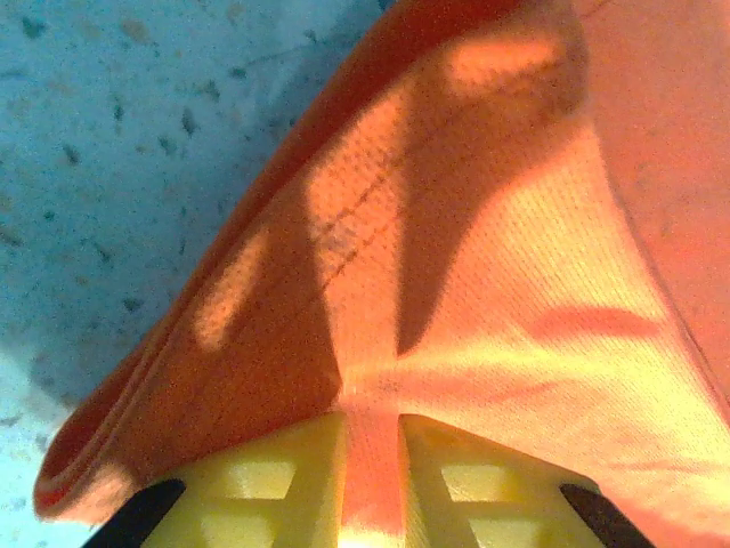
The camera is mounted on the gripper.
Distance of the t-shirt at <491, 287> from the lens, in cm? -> 8.9 cm, roughly.
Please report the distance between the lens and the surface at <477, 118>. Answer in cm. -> It's 7.2 cm away.
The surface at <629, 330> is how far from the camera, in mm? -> 110 mm.
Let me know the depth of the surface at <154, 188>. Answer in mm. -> About 62 mm.
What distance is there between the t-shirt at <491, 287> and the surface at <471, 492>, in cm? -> I get 3.8 cm.
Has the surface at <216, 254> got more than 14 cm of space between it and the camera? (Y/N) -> N
